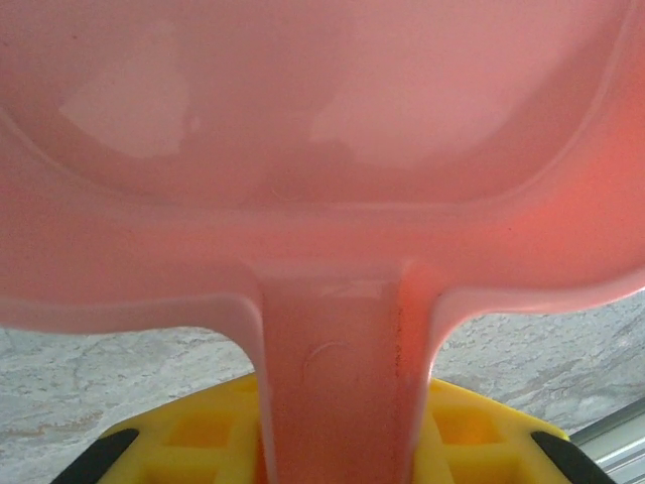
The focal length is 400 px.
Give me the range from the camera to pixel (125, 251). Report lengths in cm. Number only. 6.6
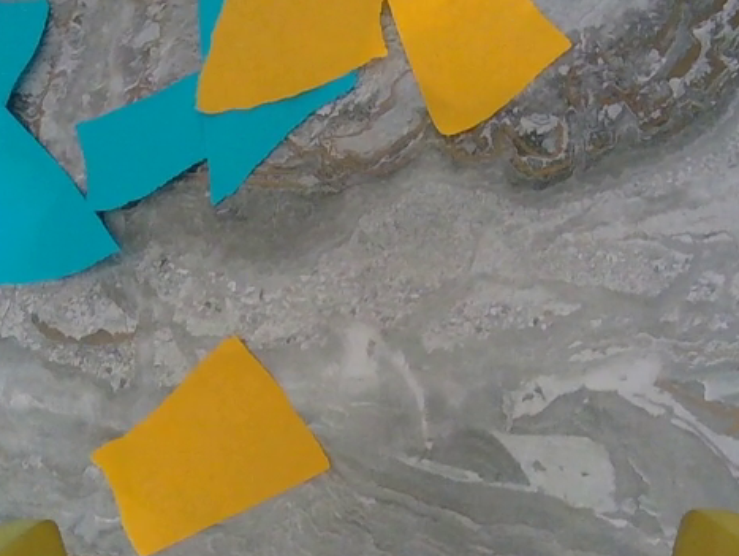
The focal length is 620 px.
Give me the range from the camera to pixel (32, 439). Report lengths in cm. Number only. 20.5
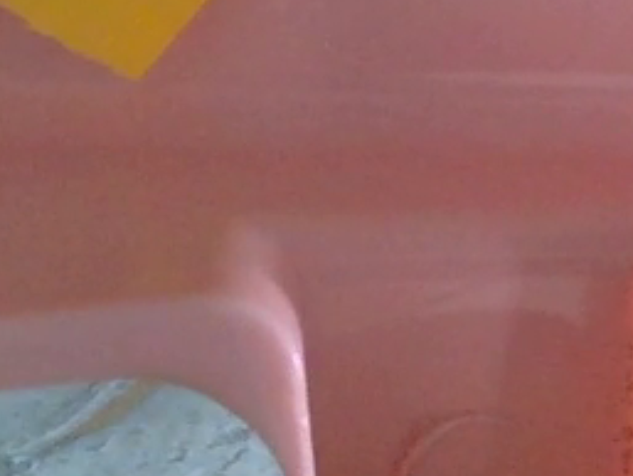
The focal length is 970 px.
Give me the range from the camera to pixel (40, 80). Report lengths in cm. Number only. 8.5
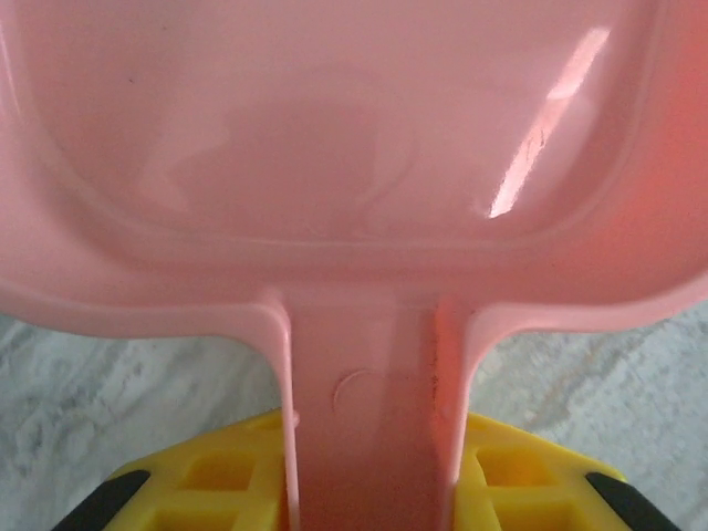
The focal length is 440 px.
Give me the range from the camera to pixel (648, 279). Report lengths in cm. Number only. 6.7
